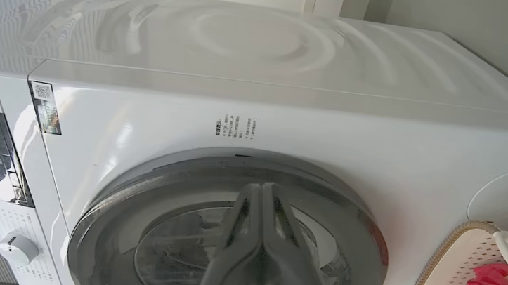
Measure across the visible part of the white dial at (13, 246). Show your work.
True size ≈ 5.4 cm
Edge pixels: (3, 238), (31, 260)
Size in pixels = sqrt((31 - 3)^2 + (260 - 238)^2) = 36 px
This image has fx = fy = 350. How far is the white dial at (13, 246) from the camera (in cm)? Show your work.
Depth = focal length * true size / size in pixels = 350 * 5.4 / 36 = 52.5 cm
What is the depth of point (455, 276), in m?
0.535
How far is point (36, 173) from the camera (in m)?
0.454
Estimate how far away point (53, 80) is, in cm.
38.1
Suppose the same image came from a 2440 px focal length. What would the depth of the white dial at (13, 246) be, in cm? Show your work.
Depth = focal length * true size / size in pixels = 2440 * 5.4 / 36 = 366.0 cm
